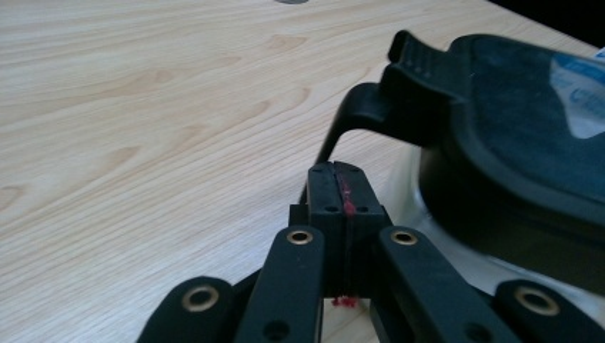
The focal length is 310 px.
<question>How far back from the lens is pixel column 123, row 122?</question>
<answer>Approximately 17.6 cm.</answer>
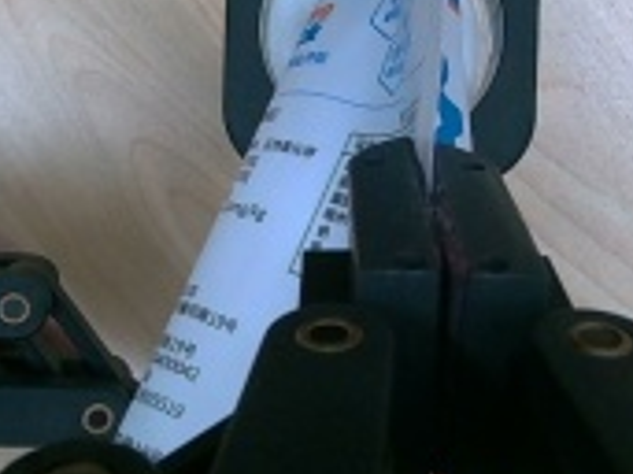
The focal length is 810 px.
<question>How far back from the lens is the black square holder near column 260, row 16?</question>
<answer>Approximately 18.5 cm.</answer>
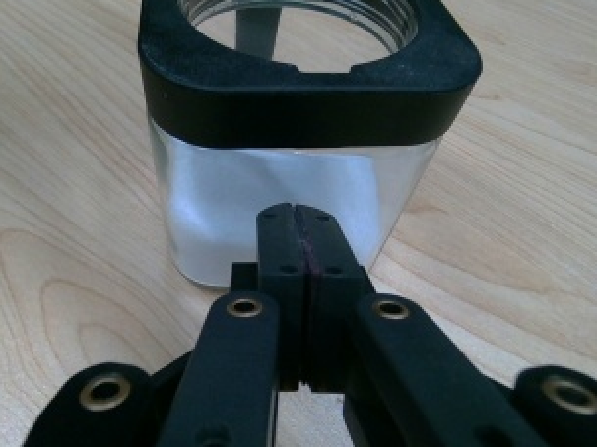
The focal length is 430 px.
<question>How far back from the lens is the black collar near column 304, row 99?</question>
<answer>Approximately 8.1 cm.</answer>
